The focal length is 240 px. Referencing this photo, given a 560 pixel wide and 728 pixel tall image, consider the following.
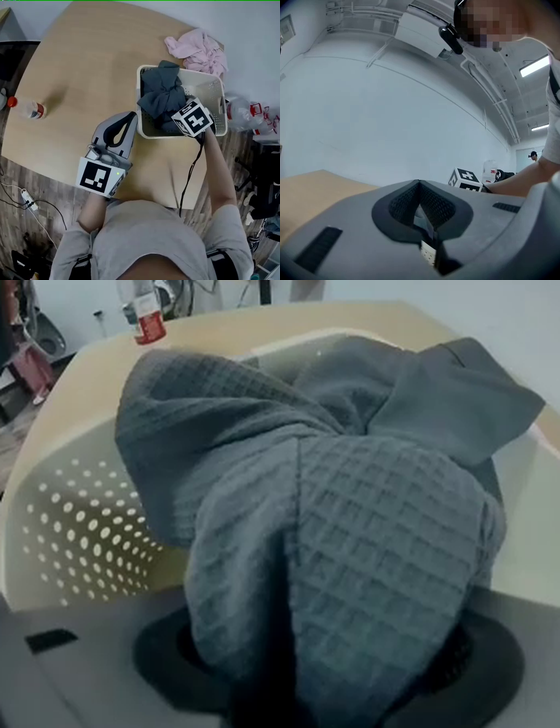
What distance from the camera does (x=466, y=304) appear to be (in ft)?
1.290

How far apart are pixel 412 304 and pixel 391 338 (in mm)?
391

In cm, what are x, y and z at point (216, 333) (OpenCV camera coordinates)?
(-16.5, -38.6, 47.3)

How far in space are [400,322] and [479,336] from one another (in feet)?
0.761

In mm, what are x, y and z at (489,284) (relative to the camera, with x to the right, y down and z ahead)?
(518, -533, 299)

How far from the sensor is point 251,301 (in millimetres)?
1929

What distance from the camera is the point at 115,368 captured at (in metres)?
0.428

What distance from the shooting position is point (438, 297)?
1.522 feet

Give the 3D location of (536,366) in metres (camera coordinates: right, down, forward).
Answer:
(0.592, -0.286, 0.305)

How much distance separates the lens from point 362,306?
0.544m

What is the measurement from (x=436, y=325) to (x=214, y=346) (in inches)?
25.33

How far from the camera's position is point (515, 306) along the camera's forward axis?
27.2 cm

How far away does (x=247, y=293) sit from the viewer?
184.9cm

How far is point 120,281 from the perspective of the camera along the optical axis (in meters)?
0.275

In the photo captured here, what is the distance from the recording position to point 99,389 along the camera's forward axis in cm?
39.2
